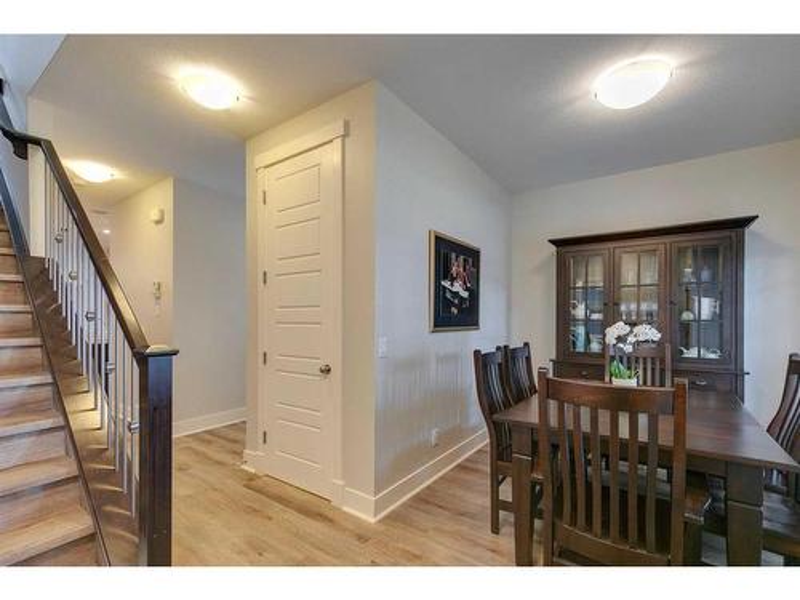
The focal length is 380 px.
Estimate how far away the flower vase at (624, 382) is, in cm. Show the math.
Opposite edges: (611, 381), (637, 382)
Actual span ≈ 15.0 cm
Span in pixels = √((637 - 611)² + (382 - 381)²) = 26 px
Distance = focal length · actual span / span in pixels = 380 · 15.0 / 26 = 219.2 cm
